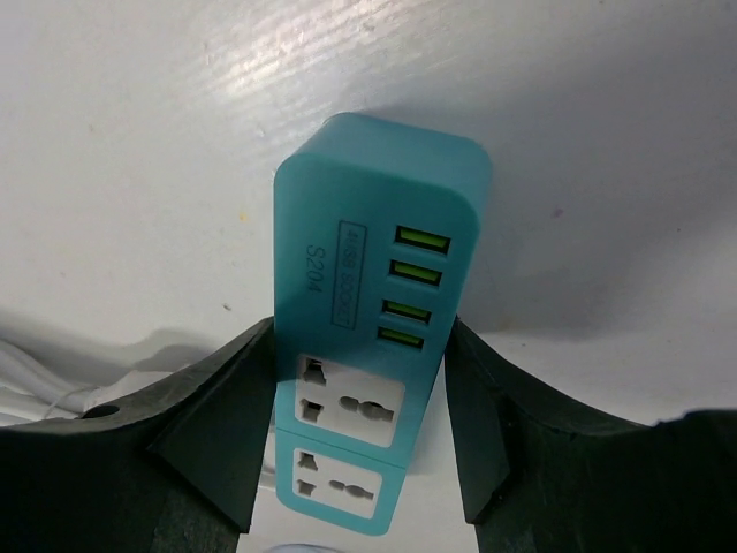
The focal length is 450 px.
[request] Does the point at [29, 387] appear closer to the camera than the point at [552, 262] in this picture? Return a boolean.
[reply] false
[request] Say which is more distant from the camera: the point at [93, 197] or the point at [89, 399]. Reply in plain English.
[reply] The point at [89, 399] is more distant.
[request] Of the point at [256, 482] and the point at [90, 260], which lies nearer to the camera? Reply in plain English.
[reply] That's the point at [256, 482].
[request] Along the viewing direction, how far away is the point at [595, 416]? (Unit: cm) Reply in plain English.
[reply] 7.2 centimeters, roughly.
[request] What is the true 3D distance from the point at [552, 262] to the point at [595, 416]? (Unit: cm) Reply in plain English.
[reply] That's roughly 6.3 centimeters.
